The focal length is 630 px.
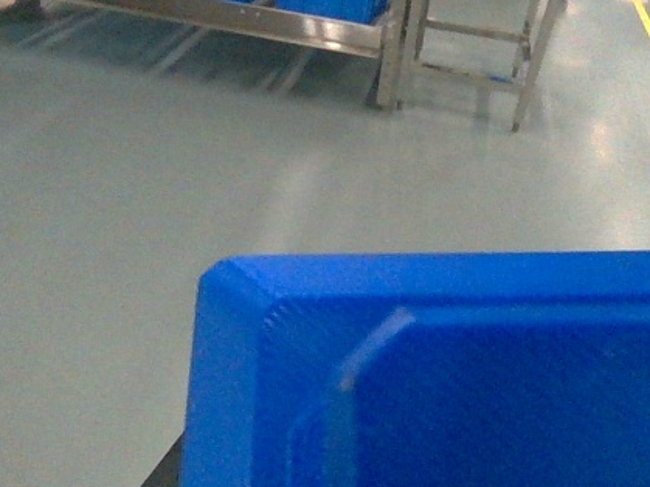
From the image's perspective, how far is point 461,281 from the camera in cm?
7.4

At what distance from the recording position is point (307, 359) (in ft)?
0.236

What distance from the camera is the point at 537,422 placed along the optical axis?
55 millimetres

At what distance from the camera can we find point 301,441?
2.72 inches

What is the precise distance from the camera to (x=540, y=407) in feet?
0.181

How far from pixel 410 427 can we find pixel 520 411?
0.034 ft

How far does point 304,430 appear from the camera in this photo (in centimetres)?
7.0

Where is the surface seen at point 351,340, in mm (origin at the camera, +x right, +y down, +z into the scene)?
(3, 11, 73)

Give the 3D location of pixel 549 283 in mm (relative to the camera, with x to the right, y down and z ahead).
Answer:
(27, 5, 73)

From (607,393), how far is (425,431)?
0.056ft

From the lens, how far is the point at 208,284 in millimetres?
83

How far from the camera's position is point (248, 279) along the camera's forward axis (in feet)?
0.252

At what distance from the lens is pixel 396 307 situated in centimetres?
6.9

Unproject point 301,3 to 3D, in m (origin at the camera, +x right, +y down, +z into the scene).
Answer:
(-0.080, -0.829, 2.175)
